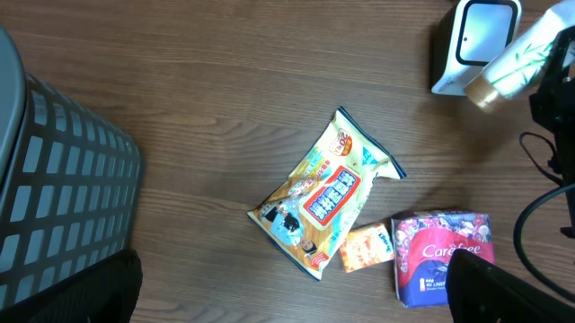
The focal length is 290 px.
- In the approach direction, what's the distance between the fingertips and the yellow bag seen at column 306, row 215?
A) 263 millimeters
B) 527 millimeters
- A) 263 millimeters
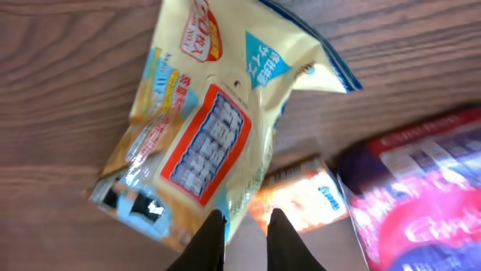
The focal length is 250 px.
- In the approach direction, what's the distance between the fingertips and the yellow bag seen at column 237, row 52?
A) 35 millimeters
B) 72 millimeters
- B) 72 millimeters
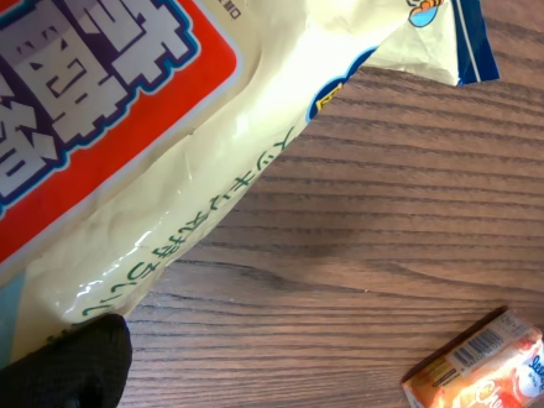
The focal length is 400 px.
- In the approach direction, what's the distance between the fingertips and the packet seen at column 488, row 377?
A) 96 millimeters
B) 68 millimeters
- B) 68 millimeters
